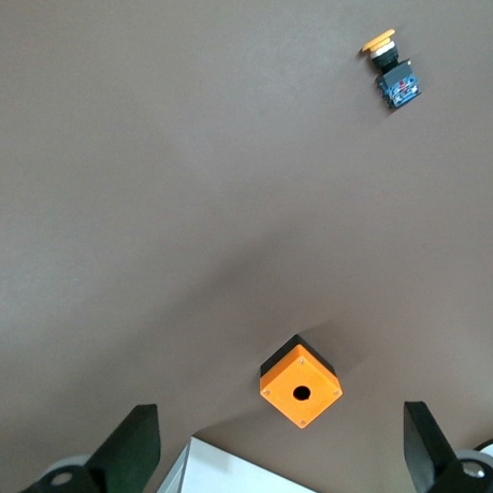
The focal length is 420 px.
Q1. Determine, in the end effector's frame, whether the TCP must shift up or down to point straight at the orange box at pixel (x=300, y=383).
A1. Down.

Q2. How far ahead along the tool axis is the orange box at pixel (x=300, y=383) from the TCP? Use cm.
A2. Approx. 33.1cm.

